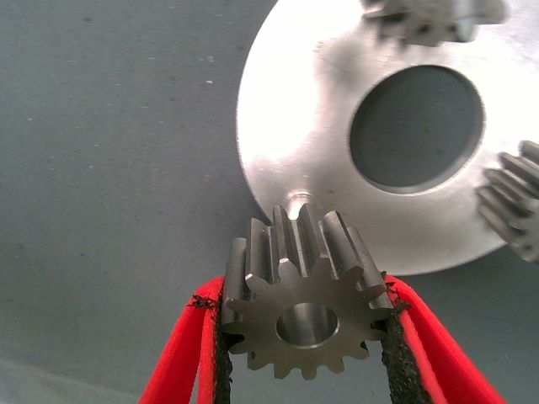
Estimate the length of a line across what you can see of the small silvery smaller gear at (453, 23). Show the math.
True size ≈ 3.2 cm
Edge pixels: (381, 23), (498, 23)
Size in the image = 498 − 381 = 117 px
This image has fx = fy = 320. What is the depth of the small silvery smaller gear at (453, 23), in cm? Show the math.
Depth = focal length × true size / size in the image = 320 × 3.2 / 117 = 8.8 cm
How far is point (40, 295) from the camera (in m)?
0.185
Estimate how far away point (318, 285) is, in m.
0.074
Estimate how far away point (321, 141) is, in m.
0.126
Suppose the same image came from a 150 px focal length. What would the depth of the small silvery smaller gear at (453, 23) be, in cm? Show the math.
Depth = focal length × true size / size in the image = 150 × 3.2 / 117 = 4.1 cm
